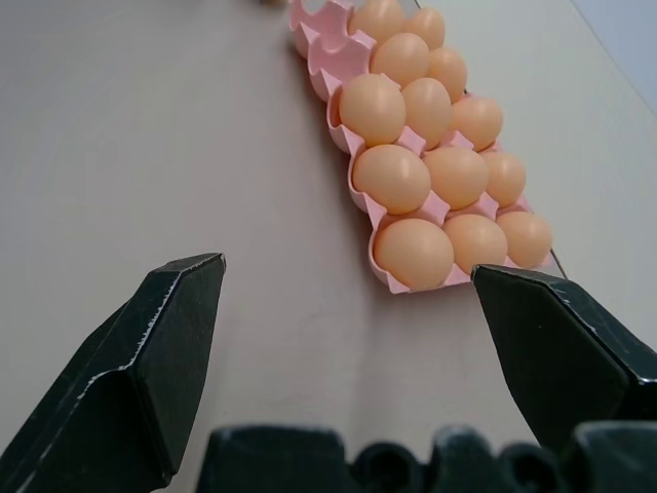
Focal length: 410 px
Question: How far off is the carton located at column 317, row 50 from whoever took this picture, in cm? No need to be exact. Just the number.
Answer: 27

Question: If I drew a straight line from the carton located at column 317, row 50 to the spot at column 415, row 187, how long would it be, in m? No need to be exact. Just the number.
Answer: 0.12

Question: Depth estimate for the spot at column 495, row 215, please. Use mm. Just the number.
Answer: 264

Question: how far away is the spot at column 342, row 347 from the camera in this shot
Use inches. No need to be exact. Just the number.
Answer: 8

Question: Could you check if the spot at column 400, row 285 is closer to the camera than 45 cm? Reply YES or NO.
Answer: YES

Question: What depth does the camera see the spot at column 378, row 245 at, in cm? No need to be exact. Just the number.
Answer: 22

